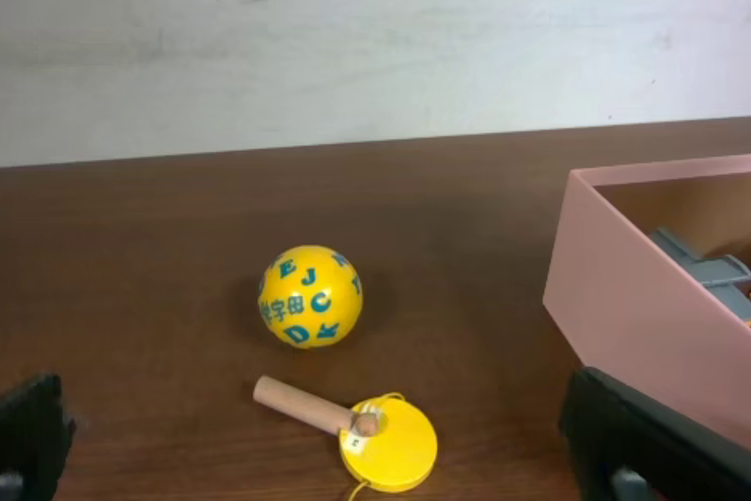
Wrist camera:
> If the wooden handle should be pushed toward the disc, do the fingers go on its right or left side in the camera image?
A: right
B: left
B
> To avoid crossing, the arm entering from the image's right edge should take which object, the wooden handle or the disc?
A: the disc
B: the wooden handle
A
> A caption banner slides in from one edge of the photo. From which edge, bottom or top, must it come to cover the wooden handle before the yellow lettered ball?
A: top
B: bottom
B
